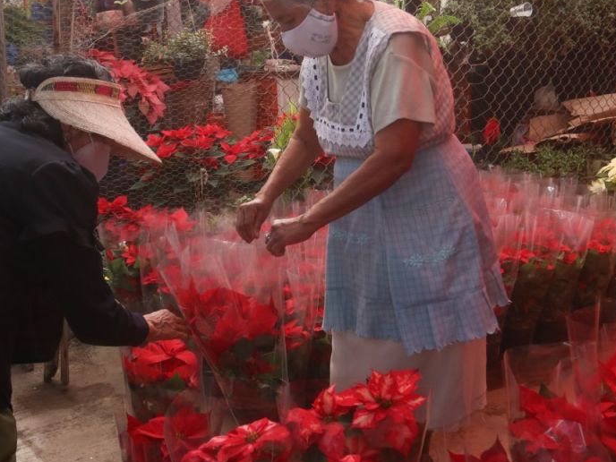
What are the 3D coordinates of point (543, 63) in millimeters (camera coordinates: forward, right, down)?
(7062, 2071, -1484)

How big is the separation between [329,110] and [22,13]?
2870 mm

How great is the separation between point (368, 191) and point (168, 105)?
2.84 meters

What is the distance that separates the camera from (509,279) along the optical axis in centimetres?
312

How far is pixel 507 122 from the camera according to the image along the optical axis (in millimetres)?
6911

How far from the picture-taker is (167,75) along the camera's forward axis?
4315 mm

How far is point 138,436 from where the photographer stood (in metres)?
1.72

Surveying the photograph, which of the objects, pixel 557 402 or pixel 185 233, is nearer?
pixel 557 402

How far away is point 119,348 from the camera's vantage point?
2.20 meters

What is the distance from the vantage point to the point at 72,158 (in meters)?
1.61

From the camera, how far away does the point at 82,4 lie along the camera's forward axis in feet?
13.3

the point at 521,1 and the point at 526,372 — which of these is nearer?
the point at 526,372

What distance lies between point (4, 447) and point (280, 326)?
745 mm

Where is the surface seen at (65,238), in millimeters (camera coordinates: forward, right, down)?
(1530, -483, 15)

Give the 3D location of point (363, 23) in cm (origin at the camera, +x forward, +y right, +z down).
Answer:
(186, 13, -49)

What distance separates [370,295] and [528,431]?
57cm

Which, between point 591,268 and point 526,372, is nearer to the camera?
point 526,372

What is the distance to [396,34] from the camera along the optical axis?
178 cm

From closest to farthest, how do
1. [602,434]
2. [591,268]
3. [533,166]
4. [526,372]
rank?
[602,434]
[526,372]
[591,268]
[533,166]

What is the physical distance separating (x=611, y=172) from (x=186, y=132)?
274 centimetres

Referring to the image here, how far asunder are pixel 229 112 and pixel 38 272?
3.34 meters

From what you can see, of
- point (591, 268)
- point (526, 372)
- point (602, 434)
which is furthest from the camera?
point (591, 268)

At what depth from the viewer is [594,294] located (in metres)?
3.70
